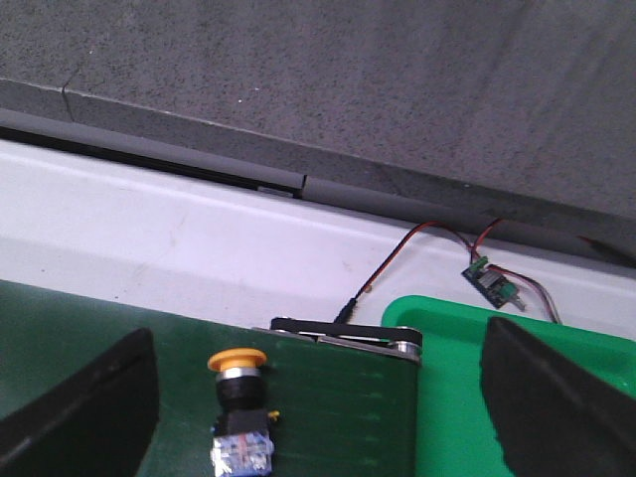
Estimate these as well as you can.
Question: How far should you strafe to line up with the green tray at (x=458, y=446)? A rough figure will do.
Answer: right: 0.11 m

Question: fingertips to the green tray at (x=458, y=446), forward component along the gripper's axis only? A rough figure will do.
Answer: 0.21 m

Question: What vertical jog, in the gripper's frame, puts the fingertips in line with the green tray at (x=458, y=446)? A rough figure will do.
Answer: down: 0.23 m

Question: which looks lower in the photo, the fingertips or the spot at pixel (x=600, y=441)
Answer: the spot at pixel (x=600, y=441)

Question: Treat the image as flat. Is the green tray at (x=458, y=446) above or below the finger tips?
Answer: below

